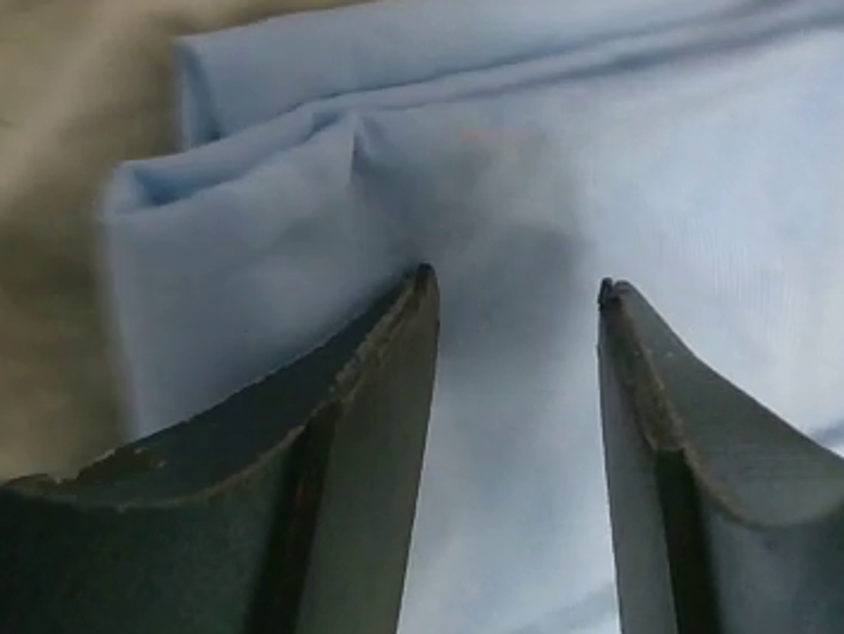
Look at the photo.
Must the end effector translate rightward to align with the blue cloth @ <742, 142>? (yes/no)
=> Yes.
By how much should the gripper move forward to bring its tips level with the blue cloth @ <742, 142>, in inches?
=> 2.0 inches.
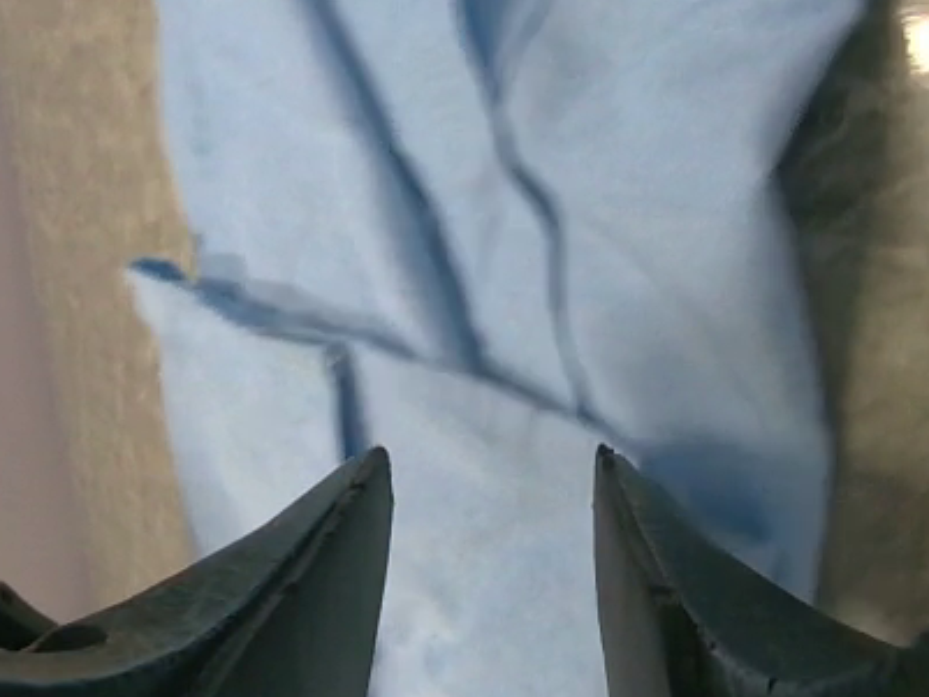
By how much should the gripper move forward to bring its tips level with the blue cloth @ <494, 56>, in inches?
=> 2.4 inches.
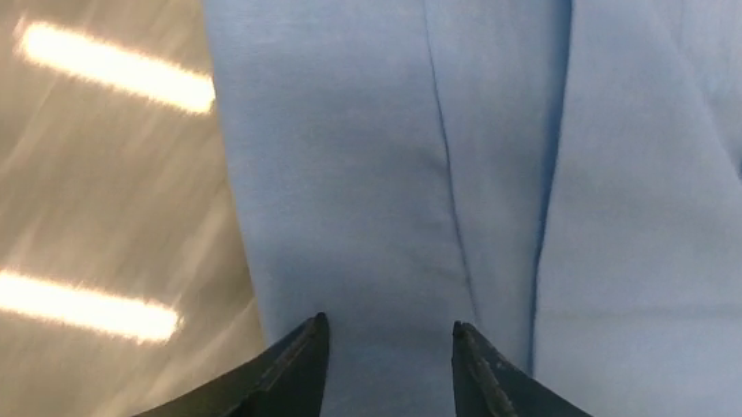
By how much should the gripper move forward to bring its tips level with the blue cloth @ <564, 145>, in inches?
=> 1.7 inches.
